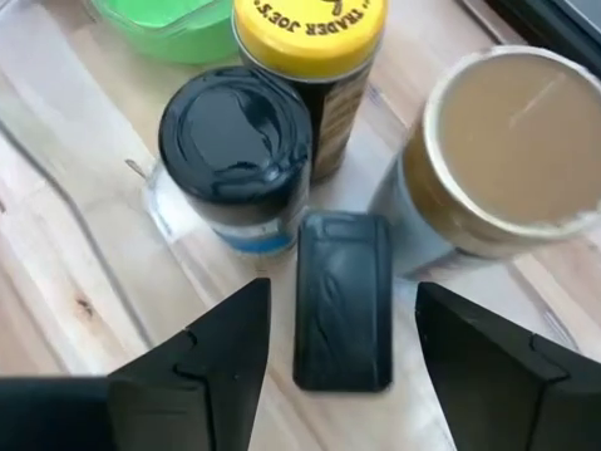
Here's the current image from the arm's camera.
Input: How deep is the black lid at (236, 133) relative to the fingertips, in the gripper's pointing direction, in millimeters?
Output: 23 millimeters
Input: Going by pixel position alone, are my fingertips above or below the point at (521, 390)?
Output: above
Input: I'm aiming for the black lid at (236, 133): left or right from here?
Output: left
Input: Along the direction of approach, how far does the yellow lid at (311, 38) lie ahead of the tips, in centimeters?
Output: 3.8 centimeters
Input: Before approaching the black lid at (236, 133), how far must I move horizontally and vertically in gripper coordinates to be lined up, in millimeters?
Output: left 31 millimeters, up 40 millimeters
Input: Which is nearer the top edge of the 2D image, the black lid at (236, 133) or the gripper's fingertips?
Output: the black lid at (236, 133)
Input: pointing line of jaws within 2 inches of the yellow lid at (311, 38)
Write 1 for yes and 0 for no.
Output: 0
